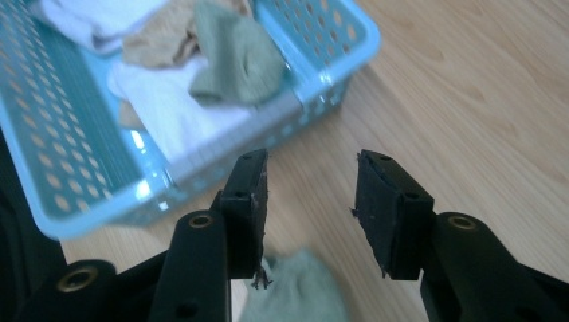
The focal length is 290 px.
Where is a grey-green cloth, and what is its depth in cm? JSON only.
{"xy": [239, 79], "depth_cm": 22.0}
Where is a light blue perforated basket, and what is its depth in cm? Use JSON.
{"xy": [99, 177], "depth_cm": 21.3}
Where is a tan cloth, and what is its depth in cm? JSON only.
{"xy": [159, 47], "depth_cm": 24.5}
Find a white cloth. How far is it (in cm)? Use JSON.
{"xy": [184, 125], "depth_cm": 22.0}
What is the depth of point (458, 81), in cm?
25.1
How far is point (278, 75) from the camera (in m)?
0.223
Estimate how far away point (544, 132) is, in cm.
23.4
